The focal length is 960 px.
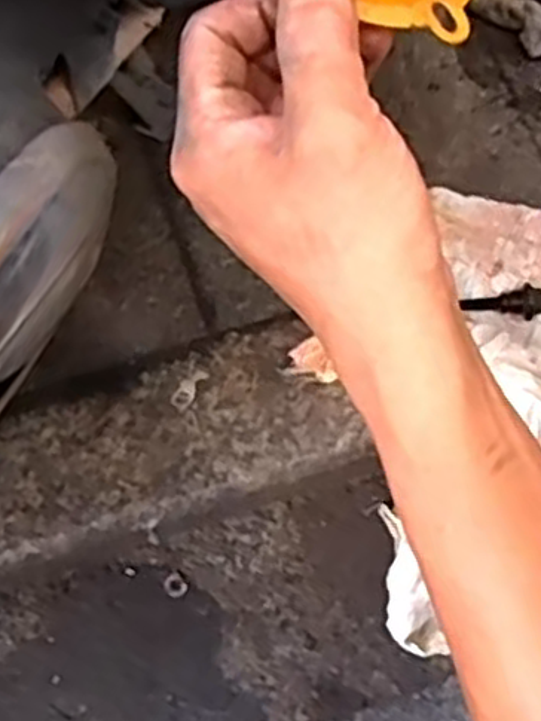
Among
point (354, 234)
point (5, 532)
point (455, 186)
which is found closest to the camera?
point (354, 234)

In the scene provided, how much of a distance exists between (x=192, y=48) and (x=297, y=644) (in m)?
0.473

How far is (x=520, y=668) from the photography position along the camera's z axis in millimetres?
291

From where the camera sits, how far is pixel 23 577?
70.0 cm

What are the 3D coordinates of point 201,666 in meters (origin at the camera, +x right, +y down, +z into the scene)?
(-0.048, 0.216, 0.670)

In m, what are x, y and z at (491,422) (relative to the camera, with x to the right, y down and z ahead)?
(0.070, 0.020, 0.301)

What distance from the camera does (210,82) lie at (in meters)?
0.307

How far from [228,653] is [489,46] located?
53.3 centimetres

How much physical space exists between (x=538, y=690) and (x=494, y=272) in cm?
47.4

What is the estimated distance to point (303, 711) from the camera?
2.145 ft

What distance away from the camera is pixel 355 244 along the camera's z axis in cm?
28.6

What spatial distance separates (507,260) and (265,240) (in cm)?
47.0

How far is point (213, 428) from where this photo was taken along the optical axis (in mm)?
695

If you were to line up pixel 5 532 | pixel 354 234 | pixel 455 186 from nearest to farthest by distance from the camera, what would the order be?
pixel 354 234 < pixel 5 532 < pixel 455 186

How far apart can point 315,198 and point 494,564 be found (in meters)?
0.124

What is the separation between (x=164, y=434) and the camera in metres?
0.694

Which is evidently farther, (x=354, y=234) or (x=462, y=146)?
(x=462, y=146)

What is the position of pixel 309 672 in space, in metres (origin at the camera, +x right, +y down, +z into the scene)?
(0.028, 0.221, 0.666)

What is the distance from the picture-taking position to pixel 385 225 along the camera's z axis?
28.6 cm

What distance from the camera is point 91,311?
74.2 centimetres

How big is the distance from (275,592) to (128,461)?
14.2 cm

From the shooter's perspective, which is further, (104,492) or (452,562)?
(104,492)
